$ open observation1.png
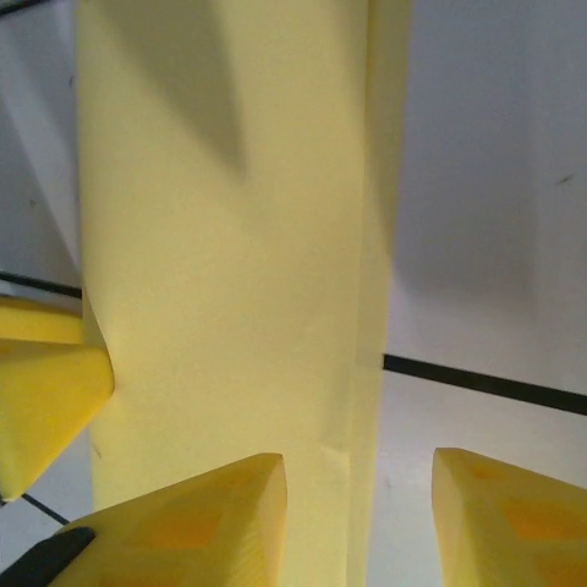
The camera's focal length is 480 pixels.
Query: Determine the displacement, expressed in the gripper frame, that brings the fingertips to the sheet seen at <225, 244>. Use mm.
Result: left: 35, then up: 27, then forward: 56
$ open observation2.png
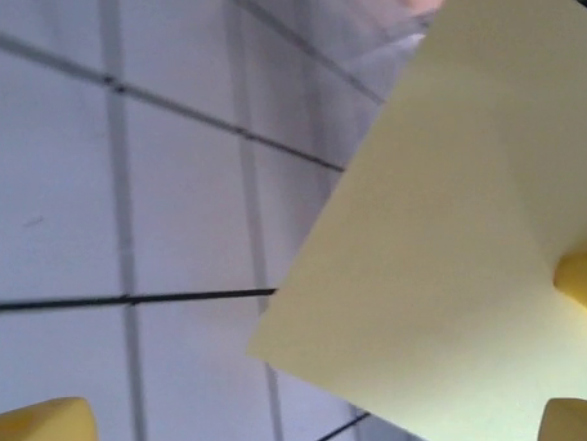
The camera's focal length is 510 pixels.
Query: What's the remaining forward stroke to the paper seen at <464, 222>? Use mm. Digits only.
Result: 127
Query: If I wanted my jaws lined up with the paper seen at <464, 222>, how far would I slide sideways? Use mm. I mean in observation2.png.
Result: right: 64
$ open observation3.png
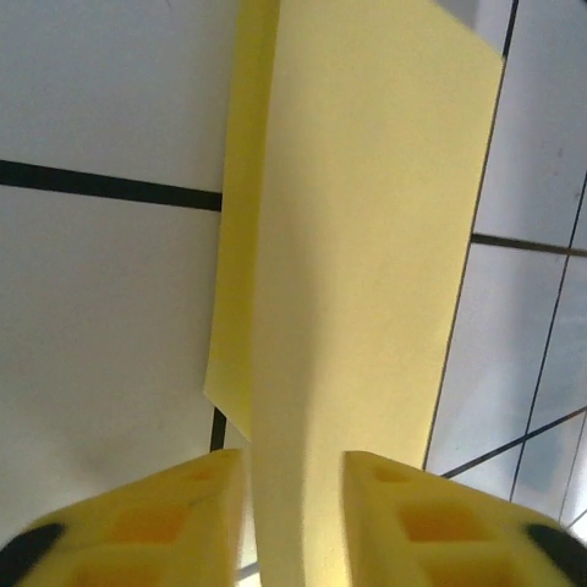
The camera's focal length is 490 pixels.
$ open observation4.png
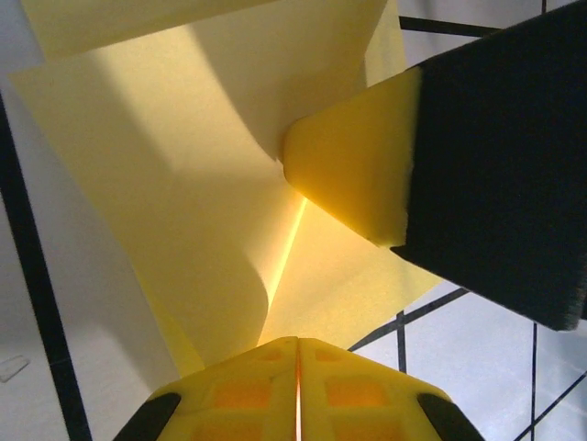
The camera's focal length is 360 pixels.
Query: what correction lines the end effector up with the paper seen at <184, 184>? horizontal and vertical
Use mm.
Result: left: 26, then up: 43
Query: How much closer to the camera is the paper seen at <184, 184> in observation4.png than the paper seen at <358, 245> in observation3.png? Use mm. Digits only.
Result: 51
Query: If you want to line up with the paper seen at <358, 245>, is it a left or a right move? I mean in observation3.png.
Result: right
